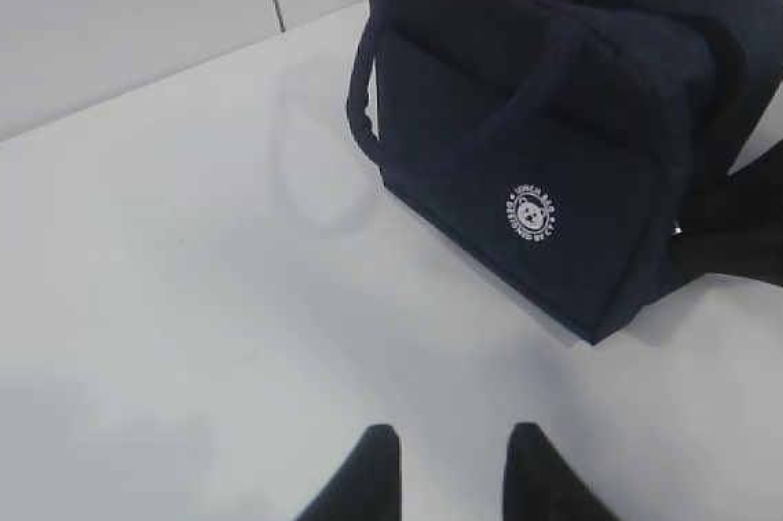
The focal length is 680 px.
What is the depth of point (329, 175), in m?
0.520
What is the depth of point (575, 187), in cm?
34.3
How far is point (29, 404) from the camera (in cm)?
40.6
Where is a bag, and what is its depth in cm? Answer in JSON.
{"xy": [555, 117], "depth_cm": 32.4}
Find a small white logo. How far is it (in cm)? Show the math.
Pixel: (530, 209)
Endpoints: (512, 193), (552, 233)
Size in pixels = sqrt((552 - 512)^2 + (233 - 193)^2) = 57 px
Actual size ≈ 3.2 cm
Distance = focal length * actual size / size in pixels = 680 * 3.2 / 57 = 38.2 cm
